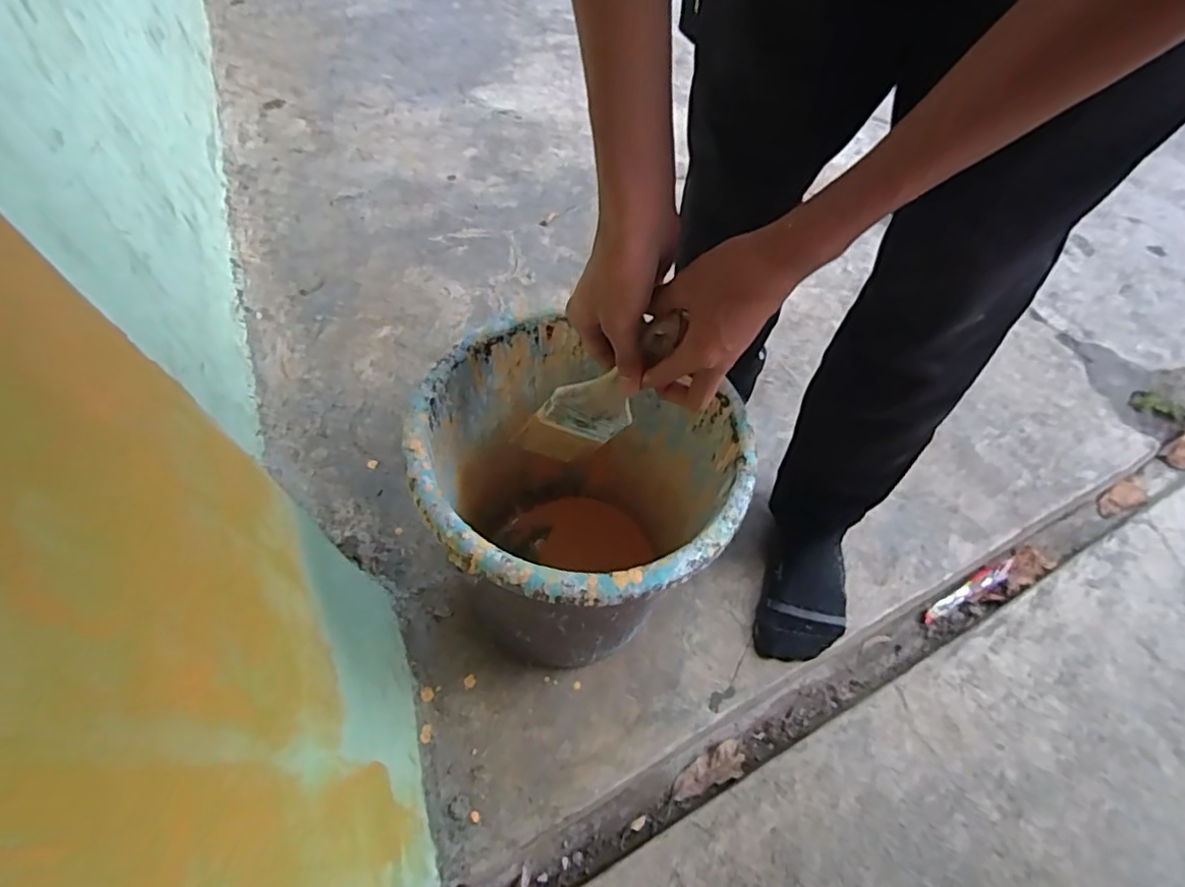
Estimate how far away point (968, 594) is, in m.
0.860
